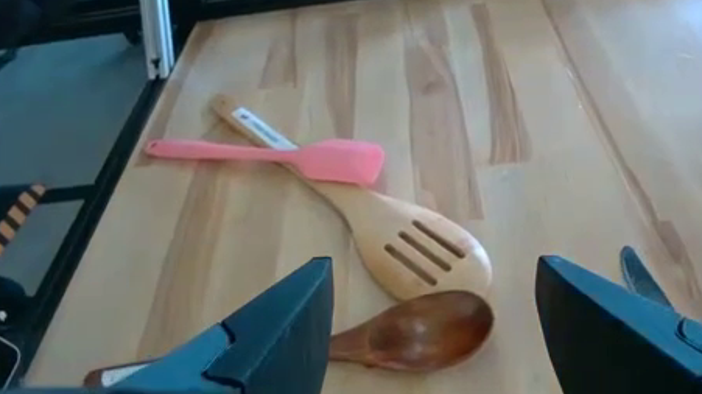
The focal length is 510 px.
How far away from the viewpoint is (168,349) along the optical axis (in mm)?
298

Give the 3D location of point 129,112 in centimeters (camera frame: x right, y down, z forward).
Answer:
(-19.9, -7.6, 47.7)

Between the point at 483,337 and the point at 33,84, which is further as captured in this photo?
the point at 33,84

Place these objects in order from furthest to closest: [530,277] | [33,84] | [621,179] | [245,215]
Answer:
[33,84]
[245,215]
[621,179]
[530,277]

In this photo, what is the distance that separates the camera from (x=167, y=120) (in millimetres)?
458

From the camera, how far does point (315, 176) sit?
1.177 feet

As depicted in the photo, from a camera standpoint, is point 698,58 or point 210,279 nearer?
point 210,279

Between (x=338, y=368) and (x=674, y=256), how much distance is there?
0.199 metres

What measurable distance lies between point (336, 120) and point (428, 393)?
0.771ft

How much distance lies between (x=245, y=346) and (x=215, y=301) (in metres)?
0.259

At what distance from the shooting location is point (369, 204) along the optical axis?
33.9cm

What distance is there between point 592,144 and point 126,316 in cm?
32.6

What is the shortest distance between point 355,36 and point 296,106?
0.381 feet

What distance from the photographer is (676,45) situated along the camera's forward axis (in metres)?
0.401

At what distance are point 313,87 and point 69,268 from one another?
0.766 feet

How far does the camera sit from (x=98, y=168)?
16.77 inches

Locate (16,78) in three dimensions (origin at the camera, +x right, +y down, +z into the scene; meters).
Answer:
(-1.489, -0.529, 2.395)

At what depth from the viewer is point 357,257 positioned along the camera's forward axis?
0.316 m

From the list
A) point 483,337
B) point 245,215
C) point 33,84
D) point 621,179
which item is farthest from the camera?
point 33,84

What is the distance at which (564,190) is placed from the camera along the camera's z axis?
31.9 cm

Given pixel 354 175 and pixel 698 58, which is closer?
pixel 354 175

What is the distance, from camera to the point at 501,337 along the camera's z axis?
26.1cm

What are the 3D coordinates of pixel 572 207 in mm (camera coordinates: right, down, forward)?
(140, 7, 309)
